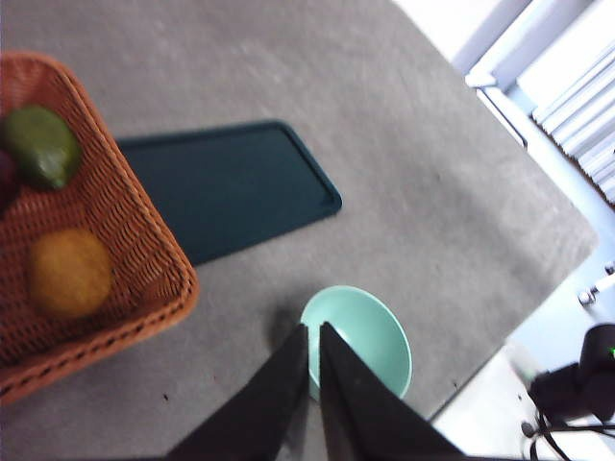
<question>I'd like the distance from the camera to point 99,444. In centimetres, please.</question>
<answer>31.5 cm</answer>
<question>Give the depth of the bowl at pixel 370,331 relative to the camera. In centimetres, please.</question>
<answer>45.0 cm</answer>
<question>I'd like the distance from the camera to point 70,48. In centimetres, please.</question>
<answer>51.2 cm</answer>
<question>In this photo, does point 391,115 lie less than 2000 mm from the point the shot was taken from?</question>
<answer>Yep</answer>
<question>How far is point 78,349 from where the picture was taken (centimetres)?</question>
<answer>28.6 cm</answer>
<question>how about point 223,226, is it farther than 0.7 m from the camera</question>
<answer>Nope</answer>
